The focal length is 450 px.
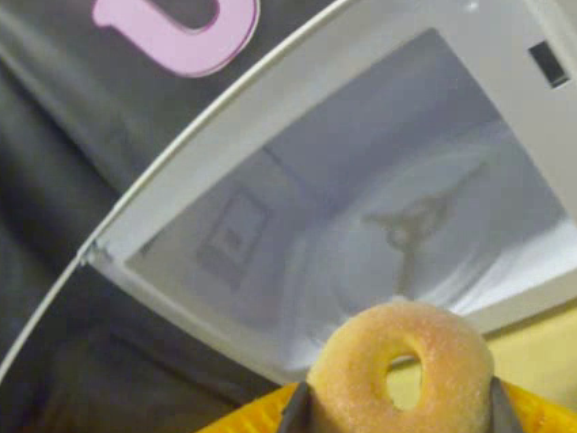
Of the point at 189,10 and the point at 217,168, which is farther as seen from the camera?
the point at 189,10

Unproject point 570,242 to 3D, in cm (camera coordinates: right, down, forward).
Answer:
(17.5, 2.0, 23.1)

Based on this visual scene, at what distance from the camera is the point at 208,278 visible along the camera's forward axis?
38.0cm

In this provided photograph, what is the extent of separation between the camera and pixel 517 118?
0.170 metres

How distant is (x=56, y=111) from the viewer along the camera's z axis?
810 millimetres

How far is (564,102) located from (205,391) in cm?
35.7

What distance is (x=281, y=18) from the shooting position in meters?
0.587

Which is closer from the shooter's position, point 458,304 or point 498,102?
point 498,102

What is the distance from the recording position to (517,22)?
5.49 inches

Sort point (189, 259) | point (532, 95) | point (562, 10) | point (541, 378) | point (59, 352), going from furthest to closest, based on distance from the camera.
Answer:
point (189, 259) → point (59, 352) → point (541, 378) → point (532, 95) → point (562, 10)

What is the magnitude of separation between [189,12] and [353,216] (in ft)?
1.537

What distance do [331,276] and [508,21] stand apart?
309 mm

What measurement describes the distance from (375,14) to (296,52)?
0.128 ft

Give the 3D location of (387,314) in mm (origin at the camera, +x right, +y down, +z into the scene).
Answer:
(35, 40, 150)

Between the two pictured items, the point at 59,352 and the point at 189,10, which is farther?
the point at 189,10

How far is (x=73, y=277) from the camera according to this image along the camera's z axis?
0.311 metres

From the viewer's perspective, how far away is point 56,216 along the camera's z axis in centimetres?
92.3

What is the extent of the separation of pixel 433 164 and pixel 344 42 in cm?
26.8

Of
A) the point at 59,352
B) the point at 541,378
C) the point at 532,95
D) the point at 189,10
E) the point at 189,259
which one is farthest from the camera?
the point at 189,10

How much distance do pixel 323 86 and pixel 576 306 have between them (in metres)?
0.238

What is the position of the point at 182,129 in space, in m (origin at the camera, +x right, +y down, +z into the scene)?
(-0.200, -0.176, 0.773)

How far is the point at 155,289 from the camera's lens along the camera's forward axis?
341 millimetres

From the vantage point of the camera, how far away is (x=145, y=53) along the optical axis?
27.03 inches
